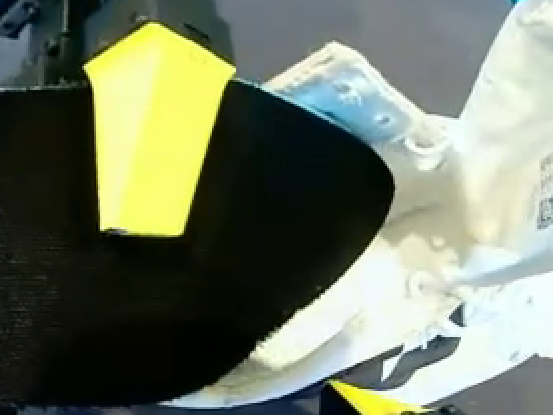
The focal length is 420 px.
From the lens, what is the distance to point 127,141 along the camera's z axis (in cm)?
6.8

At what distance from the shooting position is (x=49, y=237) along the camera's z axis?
0.206 ft

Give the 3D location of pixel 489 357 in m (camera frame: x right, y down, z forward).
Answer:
(0.096, 0.061, 0.159)

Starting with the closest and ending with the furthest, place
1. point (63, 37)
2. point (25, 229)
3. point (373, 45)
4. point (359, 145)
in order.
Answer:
1. point (25, 229)
2. point (63, 37)
3. point (359, 145)
4. point (373, 45)

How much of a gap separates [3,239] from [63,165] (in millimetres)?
17

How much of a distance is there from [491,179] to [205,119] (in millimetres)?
89

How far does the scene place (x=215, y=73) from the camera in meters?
0.08

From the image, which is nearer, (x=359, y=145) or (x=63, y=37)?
(x=63, y=37)

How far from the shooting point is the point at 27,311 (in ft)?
0.20

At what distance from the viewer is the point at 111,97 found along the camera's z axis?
0.07 metres

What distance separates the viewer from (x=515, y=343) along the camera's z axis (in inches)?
6.21

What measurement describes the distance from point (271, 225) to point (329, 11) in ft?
0.78

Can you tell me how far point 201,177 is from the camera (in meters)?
0.08

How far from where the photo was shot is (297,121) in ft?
0.32

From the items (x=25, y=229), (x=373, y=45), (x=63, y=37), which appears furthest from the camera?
(x=373, y=45)

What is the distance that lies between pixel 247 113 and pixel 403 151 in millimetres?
56

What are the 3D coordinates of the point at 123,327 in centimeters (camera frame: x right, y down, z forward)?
(-2.8, 2.3, 7.3)

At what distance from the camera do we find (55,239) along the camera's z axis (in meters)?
0.06

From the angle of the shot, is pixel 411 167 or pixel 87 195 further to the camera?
pixel 411 167

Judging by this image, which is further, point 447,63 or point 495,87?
point 447,63

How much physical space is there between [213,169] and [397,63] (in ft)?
0.75

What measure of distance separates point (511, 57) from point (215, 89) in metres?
0.09

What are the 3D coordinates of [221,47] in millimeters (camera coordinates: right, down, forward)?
(-9, -31, 78)
